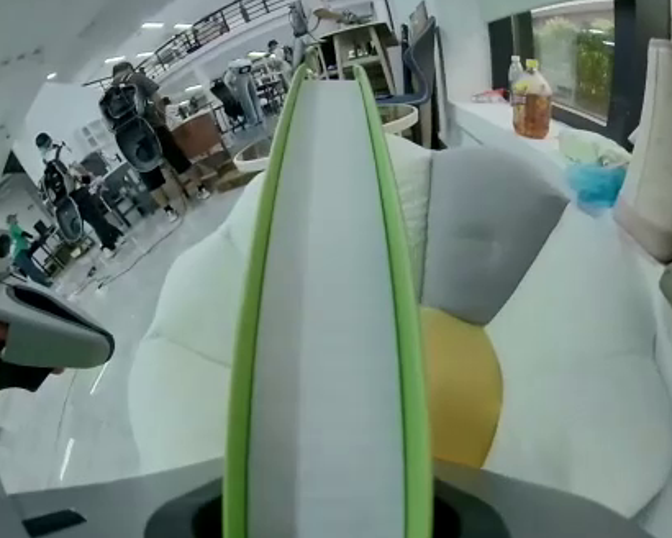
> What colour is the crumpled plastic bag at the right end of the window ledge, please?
Light blue
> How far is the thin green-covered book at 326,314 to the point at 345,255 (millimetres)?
17
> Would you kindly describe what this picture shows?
A book with green covers is seen edge-on in front of pale padded seating, with people wearing equipment in a bright workspace behind and a window ledge on the right.
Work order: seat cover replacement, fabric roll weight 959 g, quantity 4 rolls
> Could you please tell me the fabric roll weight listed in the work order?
959 g
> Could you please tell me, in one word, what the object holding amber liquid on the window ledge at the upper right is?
Bottle
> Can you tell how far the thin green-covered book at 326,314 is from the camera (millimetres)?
57
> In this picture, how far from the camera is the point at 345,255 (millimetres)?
65
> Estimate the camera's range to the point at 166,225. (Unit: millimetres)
2184
